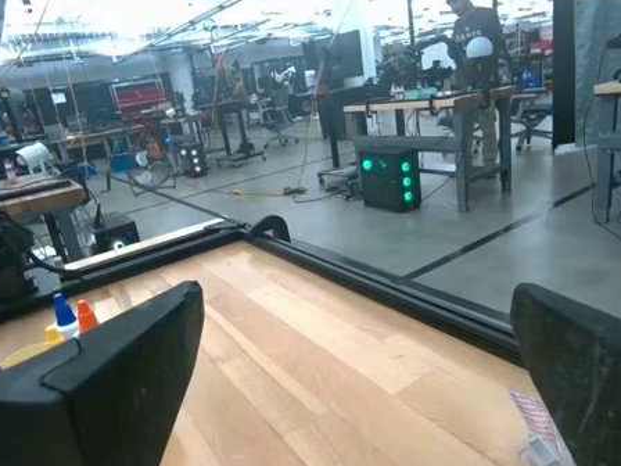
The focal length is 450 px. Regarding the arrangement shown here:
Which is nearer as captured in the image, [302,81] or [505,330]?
[505,330]

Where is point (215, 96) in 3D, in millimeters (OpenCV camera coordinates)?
(-1007, -1446, 4788)

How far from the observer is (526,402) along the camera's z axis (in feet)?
0.965

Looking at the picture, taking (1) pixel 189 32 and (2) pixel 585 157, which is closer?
(2) pixel 585 157

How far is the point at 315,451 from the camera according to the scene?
314mm

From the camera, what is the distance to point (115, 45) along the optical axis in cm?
433.6

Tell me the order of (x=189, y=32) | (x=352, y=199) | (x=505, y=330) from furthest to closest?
(x=189, y=32) → (x=352, y=199) → (x=505, y=330)

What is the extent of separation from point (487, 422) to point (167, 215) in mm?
3597

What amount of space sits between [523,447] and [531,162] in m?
4.286

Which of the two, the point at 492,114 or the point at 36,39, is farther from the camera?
the point at 36,39

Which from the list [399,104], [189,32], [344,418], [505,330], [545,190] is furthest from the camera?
[189,32]

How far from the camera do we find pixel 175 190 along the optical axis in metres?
4.331

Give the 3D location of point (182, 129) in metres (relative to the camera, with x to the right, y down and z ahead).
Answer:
(-1.346, -1.083, 4.736)

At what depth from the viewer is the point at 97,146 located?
172.45 inches

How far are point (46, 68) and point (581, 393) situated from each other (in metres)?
4.906

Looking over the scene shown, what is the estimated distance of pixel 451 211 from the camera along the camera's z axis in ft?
10.502

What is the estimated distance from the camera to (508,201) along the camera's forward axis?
3.211 m

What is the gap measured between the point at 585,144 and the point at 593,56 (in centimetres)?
73.0

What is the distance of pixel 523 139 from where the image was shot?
15.660 feet

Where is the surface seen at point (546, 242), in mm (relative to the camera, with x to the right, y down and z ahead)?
(1307, 50, 2474)

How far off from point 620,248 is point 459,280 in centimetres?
87.3

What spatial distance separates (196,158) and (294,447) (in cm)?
471.6

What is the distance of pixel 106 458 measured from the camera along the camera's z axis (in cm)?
6.9
